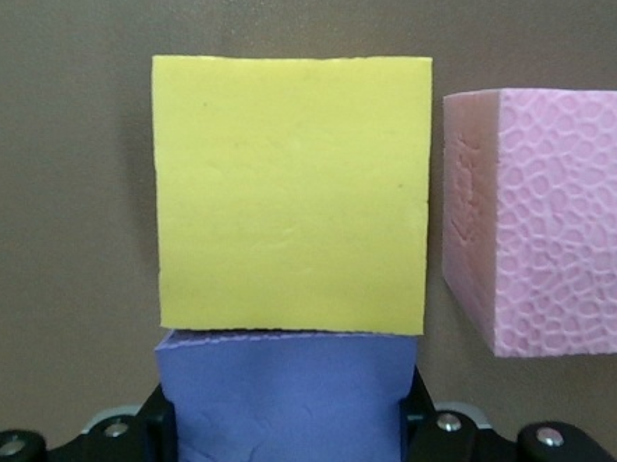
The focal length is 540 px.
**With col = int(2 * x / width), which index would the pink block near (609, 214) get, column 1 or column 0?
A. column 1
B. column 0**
A.

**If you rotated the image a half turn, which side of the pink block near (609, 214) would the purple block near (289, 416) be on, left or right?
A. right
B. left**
A.

